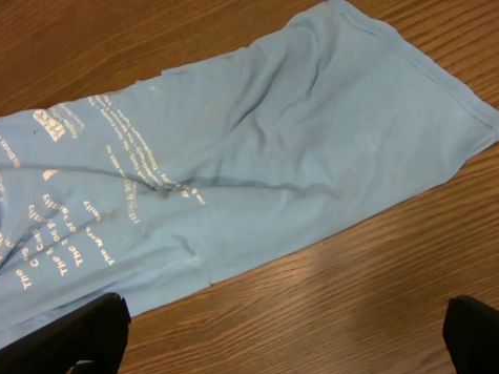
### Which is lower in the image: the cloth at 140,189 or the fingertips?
The fingertips.

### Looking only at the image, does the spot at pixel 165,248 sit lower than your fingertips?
No.

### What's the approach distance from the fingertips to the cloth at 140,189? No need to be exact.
24 cm.

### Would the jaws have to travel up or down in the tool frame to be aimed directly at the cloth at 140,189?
Down.

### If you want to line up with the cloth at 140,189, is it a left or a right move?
Left.

